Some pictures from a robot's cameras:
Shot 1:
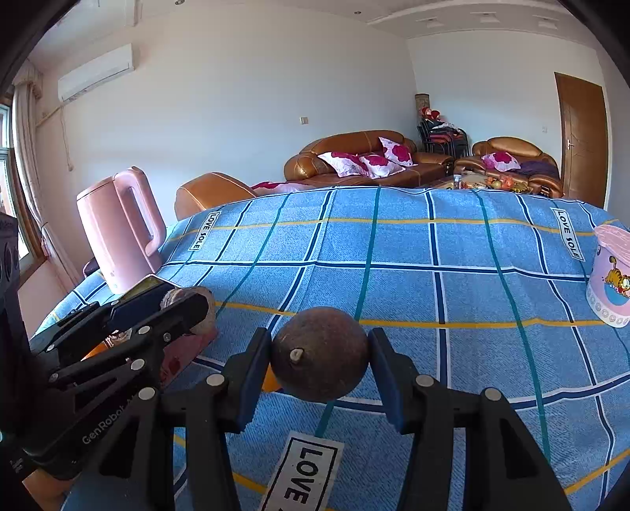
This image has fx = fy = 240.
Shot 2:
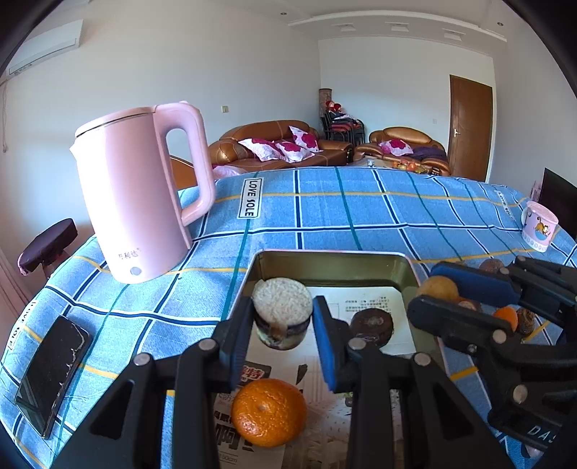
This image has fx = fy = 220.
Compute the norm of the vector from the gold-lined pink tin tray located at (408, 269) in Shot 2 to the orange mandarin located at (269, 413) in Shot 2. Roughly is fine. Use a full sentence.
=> In the real scene, the gold-lined pink tin tray located at (408, 269) in Shot 2 and the orange mandarin located at (269, 413) in Shot 2 are separated by 0.17 m, point to point.
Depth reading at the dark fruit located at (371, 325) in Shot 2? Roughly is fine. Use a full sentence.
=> The image puts the dark fruit located at (371, 325) in Shot 2 at a depth of 0.15 m.
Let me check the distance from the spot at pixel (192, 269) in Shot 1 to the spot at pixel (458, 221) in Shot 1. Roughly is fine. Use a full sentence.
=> As the crow flies, the spot at pixel (192, 269) in Shot 1 to the spot at pixel (458, 221) in Shot 1 is 0.40 m.
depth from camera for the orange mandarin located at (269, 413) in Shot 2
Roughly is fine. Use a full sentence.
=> Relative to the camera, the orange mandarin located at (269, 413) in Shot 2 sits at a depth of 0.10 m.
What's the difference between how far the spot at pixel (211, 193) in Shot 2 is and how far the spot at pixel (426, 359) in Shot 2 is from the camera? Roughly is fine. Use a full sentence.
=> The range offset of the spot at pixel (211, 193) in Shot 2 beyond the spot at pixel (426, 359) in Shot 2 is 0.22 m.
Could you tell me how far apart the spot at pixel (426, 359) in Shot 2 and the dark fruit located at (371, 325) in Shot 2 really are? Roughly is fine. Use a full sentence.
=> The Euclidean distance from the spot at pixel (426, 359) in Shot 2 to the dark fruit located at (371, 325) in Shot 2 measures 0.10 m.
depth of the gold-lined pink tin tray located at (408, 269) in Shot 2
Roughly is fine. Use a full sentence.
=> The gold-lined pink tin tray located at (408, 269) in Shot 2 has a depth from the camera of 0.18 m.
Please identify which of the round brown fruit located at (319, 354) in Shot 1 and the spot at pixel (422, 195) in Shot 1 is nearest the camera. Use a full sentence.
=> Of the round brown fruit located at (319, 354) in Shot 1 and the spot at pixel (422, 195) in Shot 1, nearest the camera position is the round brown fruit located at (319, 354) in Shot 1.
